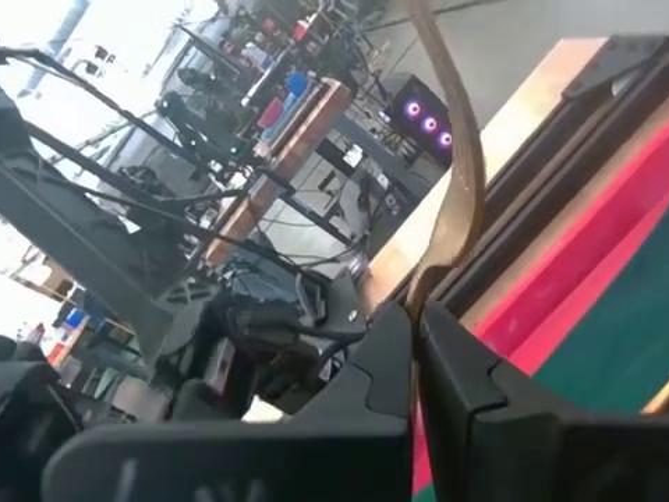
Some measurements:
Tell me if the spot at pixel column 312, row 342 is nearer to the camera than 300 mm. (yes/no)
no
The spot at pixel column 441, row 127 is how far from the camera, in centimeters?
roughly 218.1 cm
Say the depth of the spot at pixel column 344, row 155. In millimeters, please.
roughly 2869 mm
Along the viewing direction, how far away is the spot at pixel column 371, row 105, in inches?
roughly 93.2 in
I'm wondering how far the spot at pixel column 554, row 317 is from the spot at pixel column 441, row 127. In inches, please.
roughly 80.2 in
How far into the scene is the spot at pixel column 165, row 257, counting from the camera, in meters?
roughly 0.377 m
